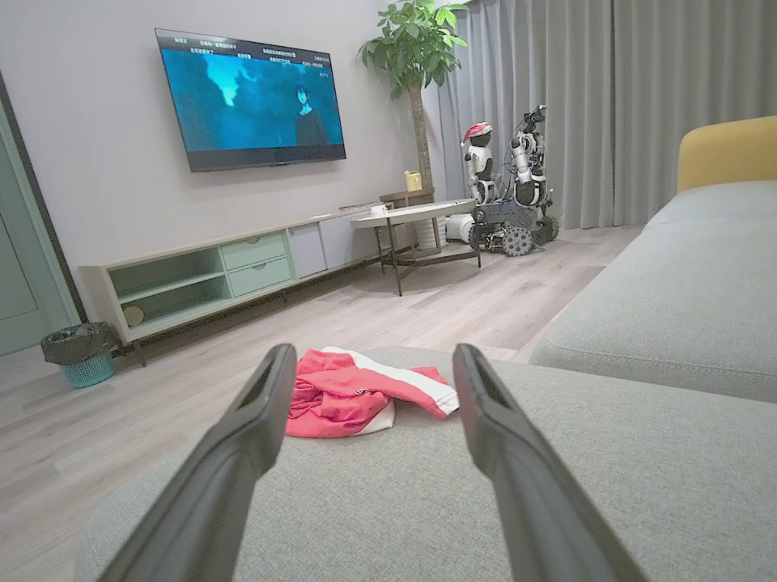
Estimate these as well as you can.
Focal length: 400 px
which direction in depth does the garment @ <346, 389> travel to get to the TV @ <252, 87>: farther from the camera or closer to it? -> farther
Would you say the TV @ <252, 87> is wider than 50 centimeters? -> yes
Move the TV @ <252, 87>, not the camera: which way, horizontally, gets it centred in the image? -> right
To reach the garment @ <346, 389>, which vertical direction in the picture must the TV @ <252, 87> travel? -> down
